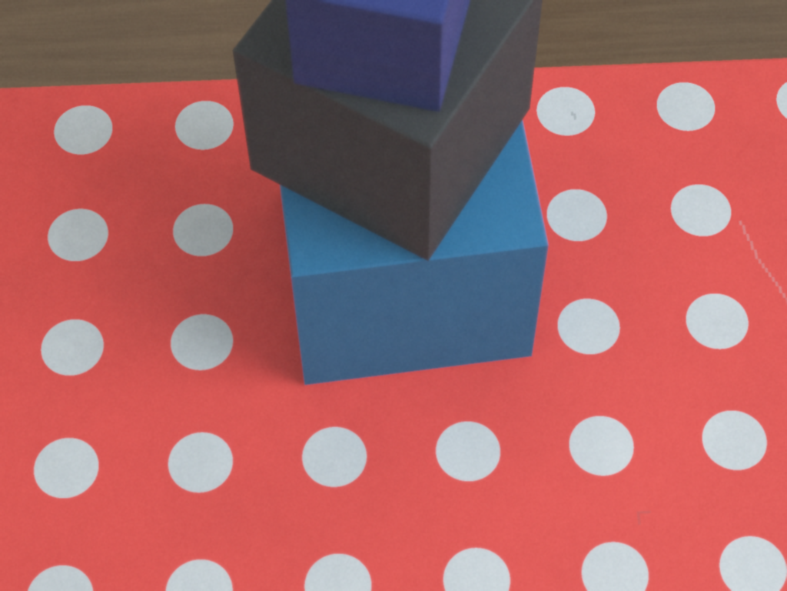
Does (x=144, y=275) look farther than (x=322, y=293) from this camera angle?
Yes

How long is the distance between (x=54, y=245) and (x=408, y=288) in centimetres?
10.5

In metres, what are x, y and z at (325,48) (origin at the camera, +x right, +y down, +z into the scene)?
(-0.013, -0.046, 0.318)

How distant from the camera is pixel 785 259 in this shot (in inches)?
16.81

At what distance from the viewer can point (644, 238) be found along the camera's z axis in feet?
1.411

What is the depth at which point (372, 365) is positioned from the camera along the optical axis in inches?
16.01

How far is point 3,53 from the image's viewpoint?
1.403 meters

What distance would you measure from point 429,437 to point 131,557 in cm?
7.5

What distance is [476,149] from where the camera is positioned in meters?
0.356

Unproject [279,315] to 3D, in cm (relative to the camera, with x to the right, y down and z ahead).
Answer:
(-2.8, 0.5, 42.1)

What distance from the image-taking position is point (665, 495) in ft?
1.306

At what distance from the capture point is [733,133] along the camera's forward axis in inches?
17.50

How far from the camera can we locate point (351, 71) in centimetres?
32.2

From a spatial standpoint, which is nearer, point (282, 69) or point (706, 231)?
point (282, 69)

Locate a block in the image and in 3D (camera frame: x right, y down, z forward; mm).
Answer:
[387,143], at (-1, -29, 332)

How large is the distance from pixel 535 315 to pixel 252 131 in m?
0.082

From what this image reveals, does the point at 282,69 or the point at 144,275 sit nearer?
the point at 282,69
